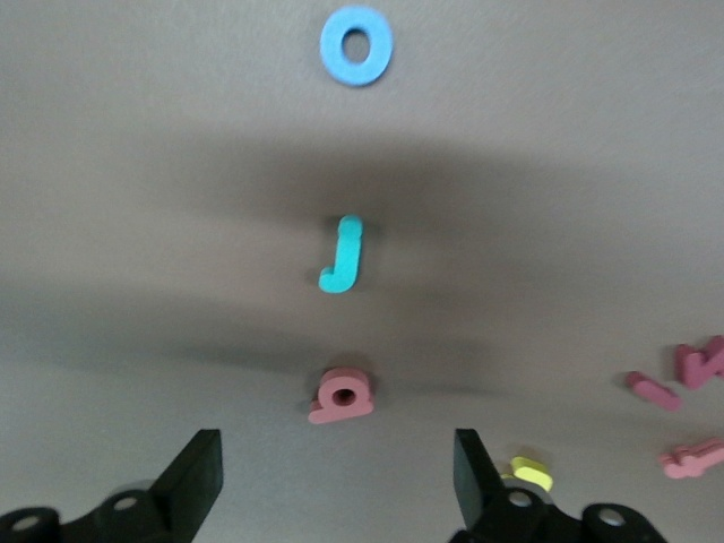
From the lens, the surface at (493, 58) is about 159 millimetres away.
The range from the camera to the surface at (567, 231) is 185 millimetres.
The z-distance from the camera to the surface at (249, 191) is 177 millimetres.
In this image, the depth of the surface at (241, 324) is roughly 200 millimetres.
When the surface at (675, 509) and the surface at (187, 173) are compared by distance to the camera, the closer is the surface at (187, 173).
